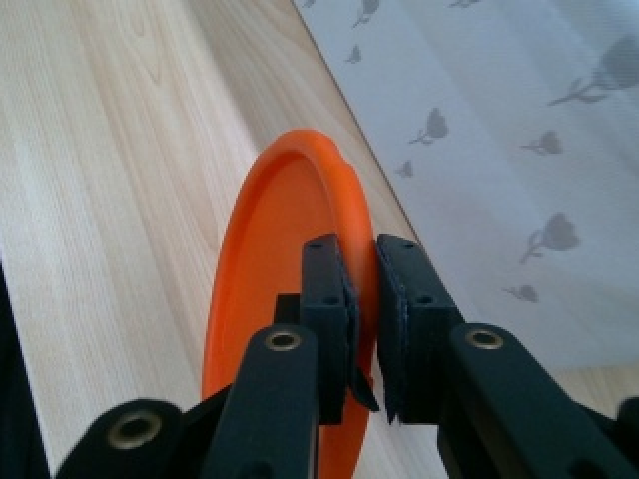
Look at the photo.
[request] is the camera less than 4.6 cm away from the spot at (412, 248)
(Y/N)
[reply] N.
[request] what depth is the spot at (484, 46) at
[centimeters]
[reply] It's roughly 20.8 cm from the lens.
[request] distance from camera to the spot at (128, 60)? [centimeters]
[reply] Depth: 33.1 cm.
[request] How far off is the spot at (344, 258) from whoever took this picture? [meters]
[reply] The camera is 0.109 m from the spot at (344, 258).
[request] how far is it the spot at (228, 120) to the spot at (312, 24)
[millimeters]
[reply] Somewhere around 113 mm.
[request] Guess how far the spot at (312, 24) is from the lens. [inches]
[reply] About 14.2 in.
